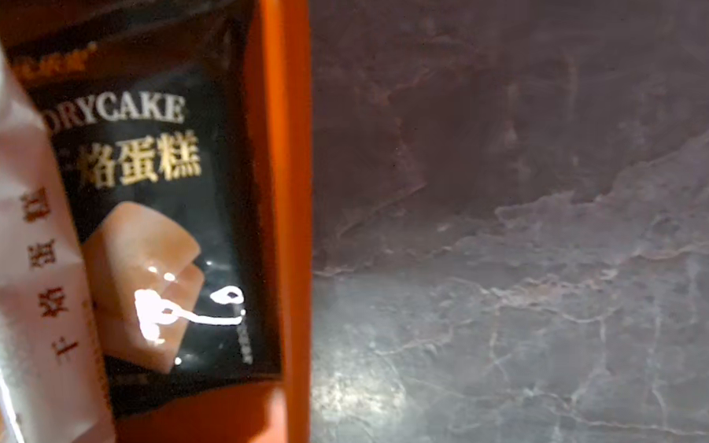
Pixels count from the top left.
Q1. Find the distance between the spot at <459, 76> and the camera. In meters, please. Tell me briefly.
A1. The spot at <459, 76> sits about 0.140m away.

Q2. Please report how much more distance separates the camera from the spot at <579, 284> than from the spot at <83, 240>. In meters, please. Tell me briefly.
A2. Approximately 0.064m.

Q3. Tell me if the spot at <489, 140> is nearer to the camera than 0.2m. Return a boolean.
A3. True

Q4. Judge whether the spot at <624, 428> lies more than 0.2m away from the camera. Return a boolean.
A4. False

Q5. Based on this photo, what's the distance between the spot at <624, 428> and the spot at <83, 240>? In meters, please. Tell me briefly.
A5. I get 0.159m.

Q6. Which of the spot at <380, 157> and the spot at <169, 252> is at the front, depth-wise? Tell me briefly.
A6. The spot at <169, 252> is closest.

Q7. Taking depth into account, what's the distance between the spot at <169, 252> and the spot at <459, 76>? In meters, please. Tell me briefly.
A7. 0.085m or so.

